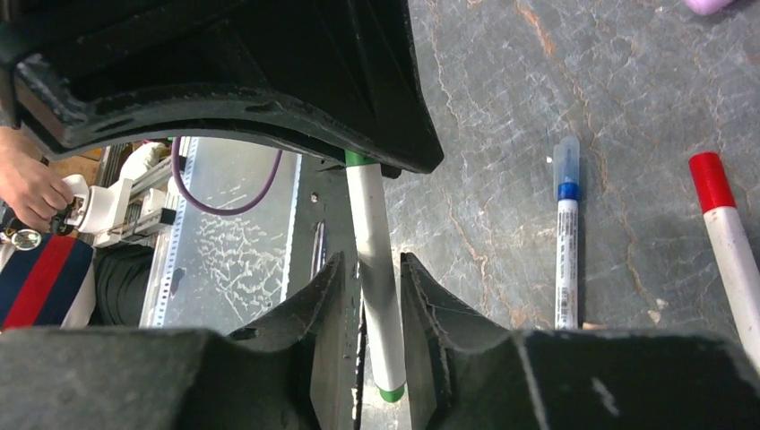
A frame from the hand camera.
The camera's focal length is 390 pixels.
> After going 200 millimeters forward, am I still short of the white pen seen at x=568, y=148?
No
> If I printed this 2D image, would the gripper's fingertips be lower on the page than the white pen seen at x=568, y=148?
Yes
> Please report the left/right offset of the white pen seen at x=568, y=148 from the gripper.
4.8 inches to the right
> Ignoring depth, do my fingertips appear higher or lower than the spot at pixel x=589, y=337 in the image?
Higher
